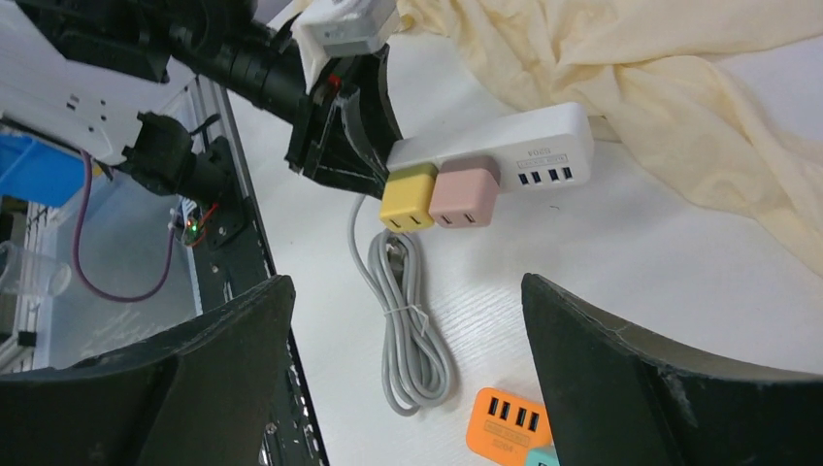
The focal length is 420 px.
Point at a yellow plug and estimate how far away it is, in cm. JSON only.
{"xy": [410, 184], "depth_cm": 31.2}
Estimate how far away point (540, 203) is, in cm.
38.7
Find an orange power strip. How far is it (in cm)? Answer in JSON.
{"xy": [510, 429], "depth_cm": 30.5}
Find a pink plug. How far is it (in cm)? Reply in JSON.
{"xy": [467, 184], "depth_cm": 28.3}
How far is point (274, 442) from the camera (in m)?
0.43
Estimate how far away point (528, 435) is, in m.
0.30
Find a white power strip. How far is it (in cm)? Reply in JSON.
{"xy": [539, 143], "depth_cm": 27.1}
